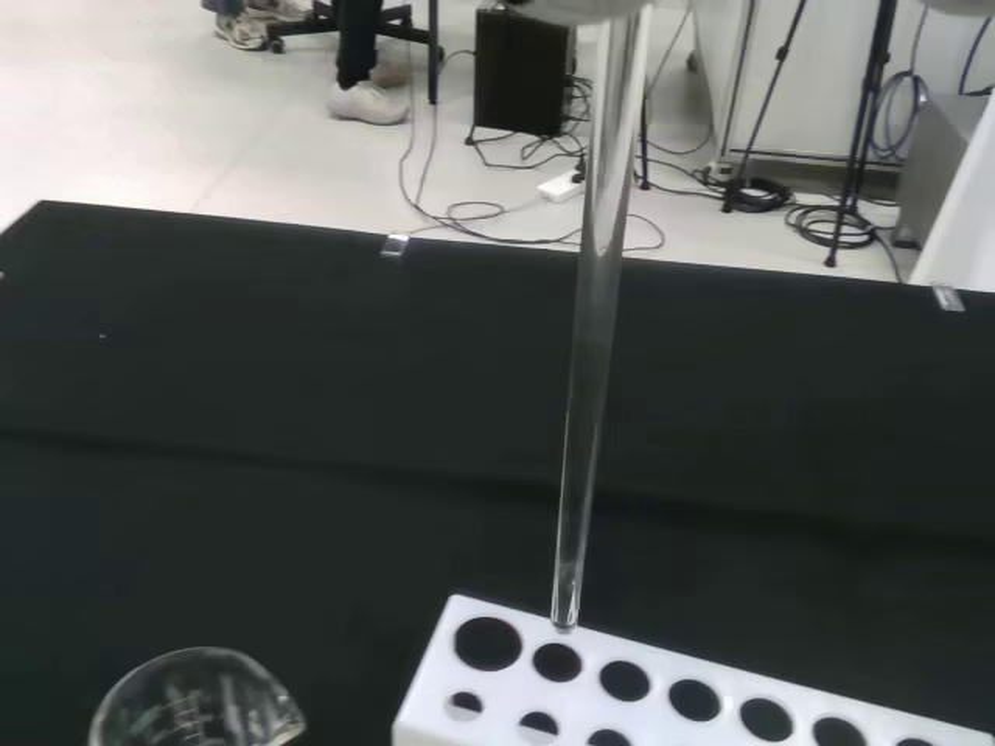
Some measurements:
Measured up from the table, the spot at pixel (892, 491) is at 0.0cm.
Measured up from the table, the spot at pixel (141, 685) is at 9.0cm.
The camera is 41.3cm above the table.
